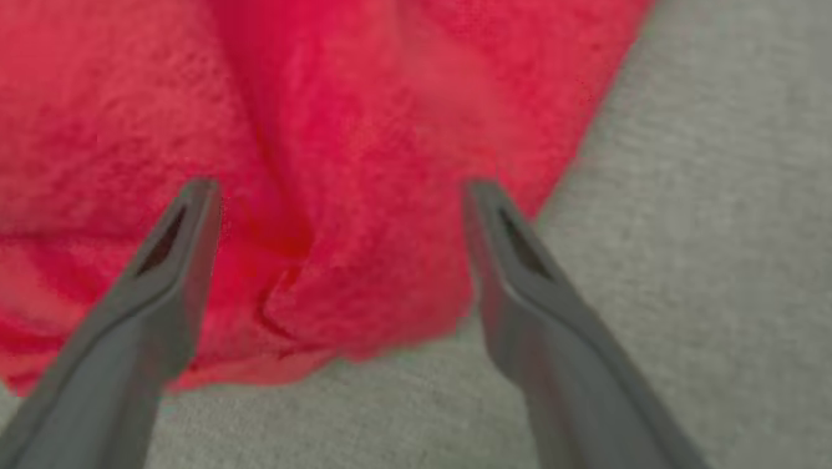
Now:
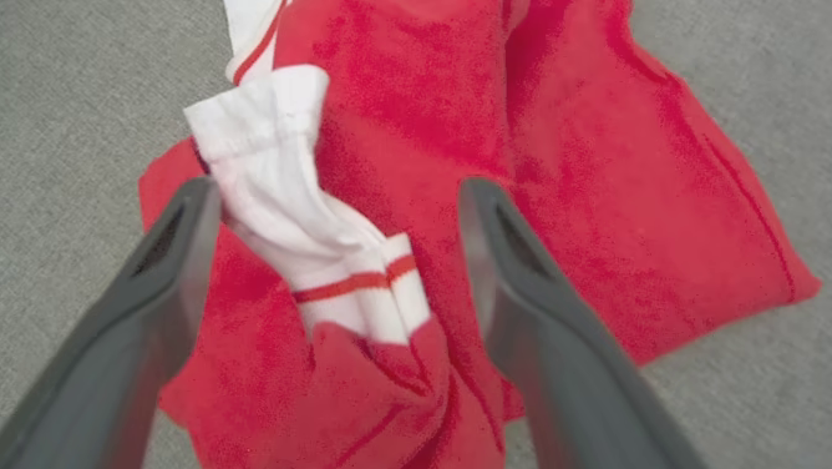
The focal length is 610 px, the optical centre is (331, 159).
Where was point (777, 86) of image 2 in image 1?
out of view
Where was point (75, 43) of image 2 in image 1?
out of view
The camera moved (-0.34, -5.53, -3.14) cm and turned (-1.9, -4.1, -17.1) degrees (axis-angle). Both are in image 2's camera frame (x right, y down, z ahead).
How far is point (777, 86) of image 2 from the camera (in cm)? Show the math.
Match in image 1: out of view, so can't triangulate
Depth by eye ≈ 22.8 cm
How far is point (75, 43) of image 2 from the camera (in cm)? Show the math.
Match in image 1: out of view, so can't triangulate
Depth by eye ≈ 25.3 cm
